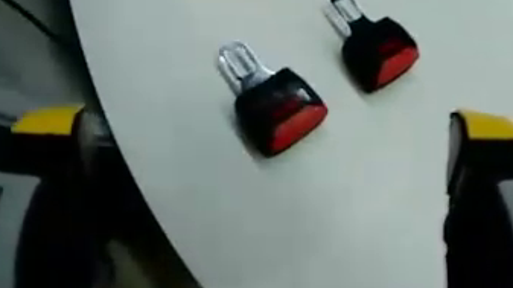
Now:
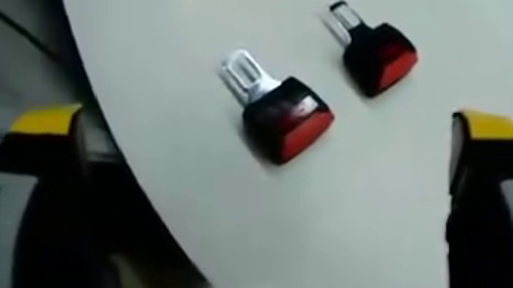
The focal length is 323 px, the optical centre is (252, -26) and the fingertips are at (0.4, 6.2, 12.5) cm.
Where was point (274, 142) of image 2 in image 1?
[264, 134]
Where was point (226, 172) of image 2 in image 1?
[218, 164]
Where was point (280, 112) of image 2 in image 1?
[272, 103]
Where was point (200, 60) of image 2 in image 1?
[198, 48]
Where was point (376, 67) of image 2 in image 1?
[375, 62]
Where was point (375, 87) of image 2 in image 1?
[373, 82]
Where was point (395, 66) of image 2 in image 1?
[393, 61]
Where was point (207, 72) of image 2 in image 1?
[205, 61]
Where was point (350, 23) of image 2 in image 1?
[351, 16]
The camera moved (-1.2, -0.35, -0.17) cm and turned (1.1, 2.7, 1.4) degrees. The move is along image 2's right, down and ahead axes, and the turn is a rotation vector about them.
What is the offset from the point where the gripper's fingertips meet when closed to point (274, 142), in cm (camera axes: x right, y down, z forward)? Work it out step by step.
Match in image 1: (264, 134)
Lens distortion: noticeable, but triangulation still works here
Without the rotation = (264, 134) rotated by (-1.1, -2.7, -1.4) degrees = (253, 141)
Disparity in x = 253 - 274 = -21 px
Pixels from centre = 253 - 252 = 1 px
Depth = (focal length * move right - pixels from centre * move ahead) / disparity = (323 * (-1.2) - 1 * (-0.17)) / (-21) = (-387.6 - (-0.17)) / (-21) = -387.43 / (-21) = 18.4 cm
Right of the camera ≈ 1.4 cm
Down from the camera ≈ 10.6 cm
Offset = (right, down, depth) - fingertips = (1.4, 10.6, 18.4) - (0.4, 6.2, 12.5) = (1.0, 4.4, 5.9) cm
Would closing now pinch that exact spot? no
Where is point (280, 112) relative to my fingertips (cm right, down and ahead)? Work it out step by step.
Match in image 1: (272, 103)
Lens distortion: small
Without the rotation = (272, 103) rotated by (-1.1, -2.7, -1.4) degrees = (260, 110)
Disparity in x = 260 - 280 = -20 px
Pixels from centre = 260 - 252 = 8 px
Depth = (focal length * move right - pixels from centre * move ahead) / disparity = (323 * (-1.2) - 8 * (-0.17)) / (-20) = (-387.6 - (-1.36)) / (-20) = -386.24 / (-20) = 19.3 cm
Right of the camera ≈ 1.8 cm
Down from the camera ≈ 8.9 cm
Offset = (right, down, depth) - fingertips = (1.8, 8.9, 19.3) - (0.4, 6.2, 12.5) = (1.4, 2.7, 6.8) cm
Would closing now pinch that exact spot? no
